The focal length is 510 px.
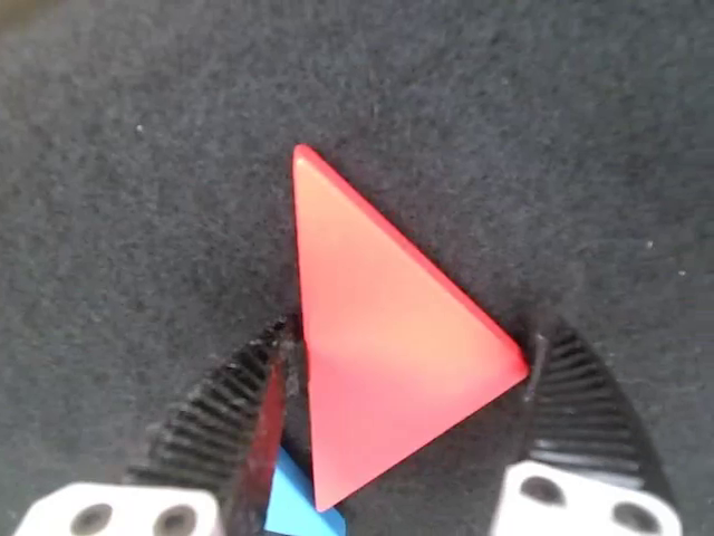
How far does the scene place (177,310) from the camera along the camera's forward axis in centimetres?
11.4

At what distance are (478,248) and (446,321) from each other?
17mm

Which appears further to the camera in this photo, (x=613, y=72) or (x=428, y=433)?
(x=428, y=433)

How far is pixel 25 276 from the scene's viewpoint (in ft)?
0.363

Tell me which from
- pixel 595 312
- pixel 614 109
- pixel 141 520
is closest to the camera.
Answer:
pixel 141 520

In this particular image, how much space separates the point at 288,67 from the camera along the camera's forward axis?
0.293 feet

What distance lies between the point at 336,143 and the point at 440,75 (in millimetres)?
22

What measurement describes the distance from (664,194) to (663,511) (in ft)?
0.193

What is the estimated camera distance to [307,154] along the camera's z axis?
0.312 feet

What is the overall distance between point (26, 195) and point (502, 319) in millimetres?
103

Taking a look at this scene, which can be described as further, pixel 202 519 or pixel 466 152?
pixel 466 152

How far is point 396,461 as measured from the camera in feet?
0.414

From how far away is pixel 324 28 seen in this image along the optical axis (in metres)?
0.086

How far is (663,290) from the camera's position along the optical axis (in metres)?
0.111

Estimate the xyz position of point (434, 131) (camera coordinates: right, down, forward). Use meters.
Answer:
(0.016, -0.024, 0.094)

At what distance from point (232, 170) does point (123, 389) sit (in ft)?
0.215

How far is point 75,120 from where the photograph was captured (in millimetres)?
94

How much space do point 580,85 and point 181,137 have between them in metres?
0.073

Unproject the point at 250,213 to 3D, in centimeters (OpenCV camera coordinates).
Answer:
(-2.0, -0.9, 10.3)

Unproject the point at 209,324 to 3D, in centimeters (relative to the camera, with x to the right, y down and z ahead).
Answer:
(-3.2, 1.5, 11.6)

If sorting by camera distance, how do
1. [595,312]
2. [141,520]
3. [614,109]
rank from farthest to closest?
1. [595,312]
2. [614,109]
3. [141,520]

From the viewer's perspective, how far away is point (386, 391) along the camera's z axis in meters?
0.116

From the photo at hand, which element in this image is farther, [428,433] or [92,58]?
[428,433]
